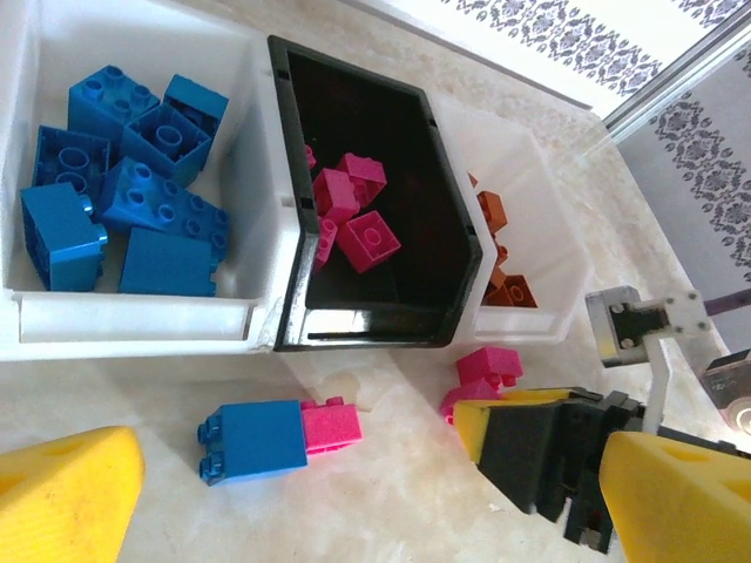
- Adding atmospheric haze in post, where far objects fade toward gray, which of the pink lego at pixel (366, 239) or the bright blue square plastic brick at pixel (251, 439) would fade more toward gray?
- The pink lego.
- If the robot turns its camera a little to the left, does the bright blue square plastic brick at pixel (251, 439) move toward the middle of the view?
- Yes.
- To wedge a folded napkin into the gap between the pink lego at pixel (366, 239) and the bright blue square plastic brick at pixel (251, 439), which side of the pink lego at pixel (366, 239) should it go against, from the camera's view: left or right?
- Left.
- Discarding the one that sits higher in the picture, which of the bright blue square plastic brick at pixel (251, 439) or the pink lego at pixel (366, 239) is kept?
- The bright blue square plastic brick.
